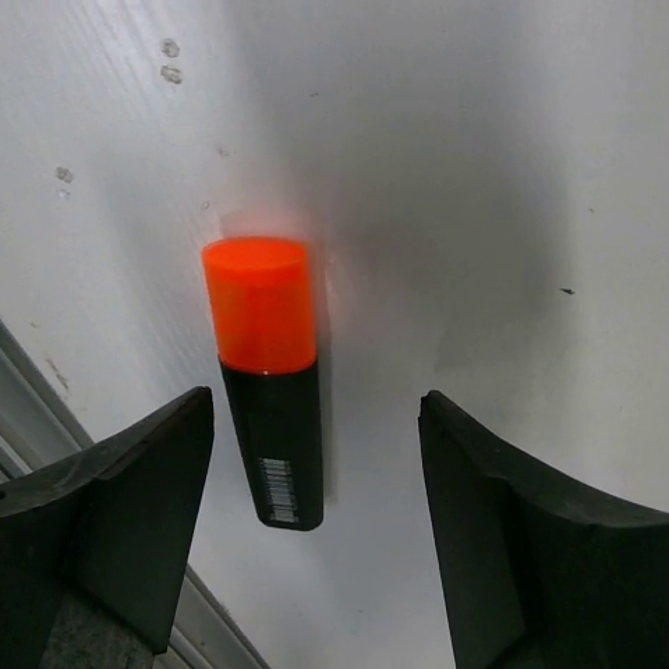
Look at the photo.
Question: At what distance from the camera does the orange marker appear? A rough figure will do. Write numbers in words.
Answer: thirteen centimetres

Question: teleop here, will the orange marker fit between the pads at 1.2 centimetres open?
Answer: no

